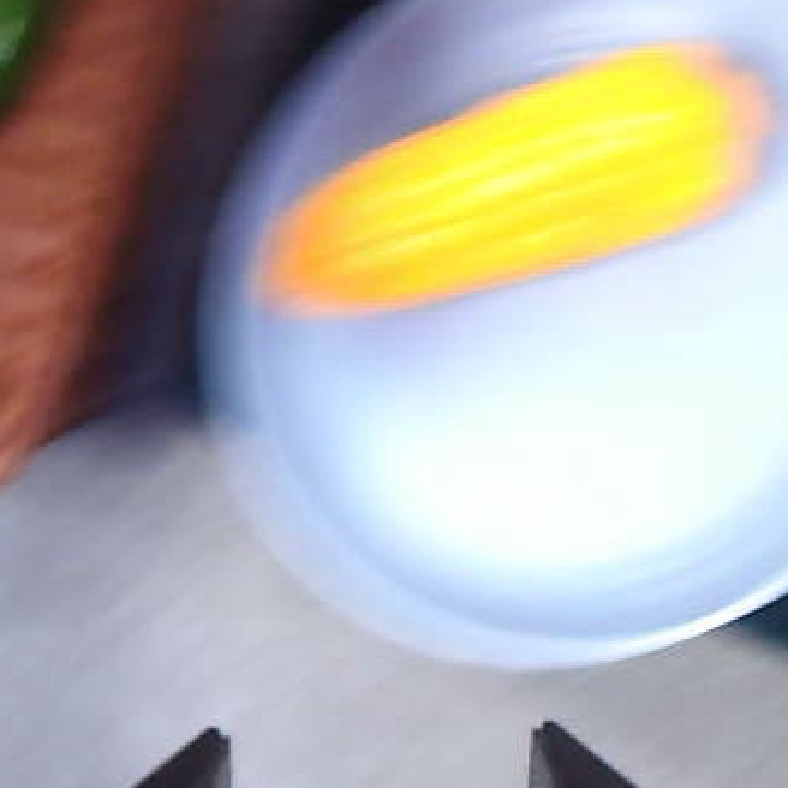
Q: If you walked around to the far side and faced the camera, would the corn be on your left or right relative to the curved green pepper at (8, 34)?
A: Left.
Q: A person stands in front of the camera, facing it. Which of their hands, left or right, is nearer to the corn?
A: Left.
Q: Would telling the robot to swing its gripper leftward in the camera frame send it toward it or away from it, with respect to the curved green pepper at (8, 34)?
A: Toward it.
